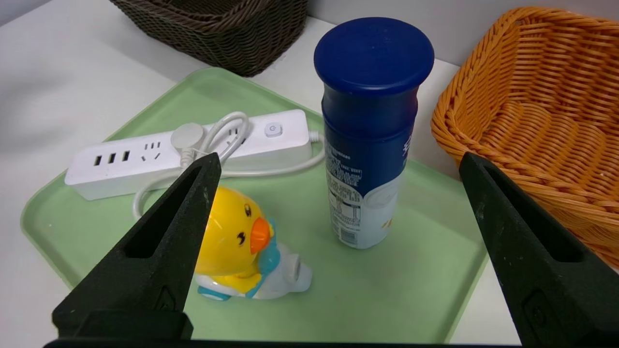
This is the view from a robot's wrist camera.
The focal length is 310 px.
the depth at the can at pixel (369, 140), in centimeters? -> 14.4 cm.
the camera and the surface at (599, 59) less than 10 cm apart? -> No.
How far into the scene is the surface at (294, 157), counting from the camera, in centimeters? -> 30.2 cm.
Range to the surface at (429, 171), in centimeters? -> 28.9 cm.
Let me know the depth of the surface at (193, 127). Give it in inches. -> 11.7 in.
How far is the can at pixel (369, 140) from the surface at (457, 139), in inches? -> 4.0 in.
